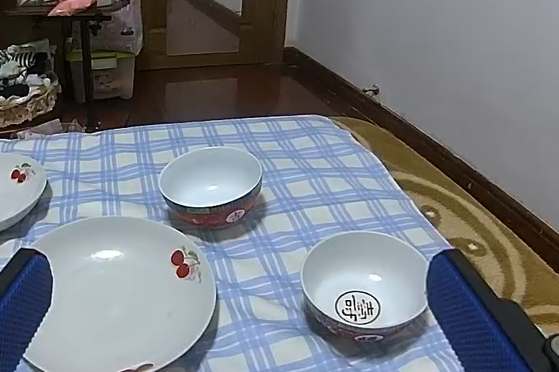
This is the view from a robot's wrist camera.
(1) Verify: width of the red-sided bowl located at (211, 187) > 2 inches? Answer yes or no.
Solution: Yes
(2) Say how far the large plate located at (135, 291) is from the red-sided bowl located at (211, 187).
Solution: Estimated: 6.4 inches.
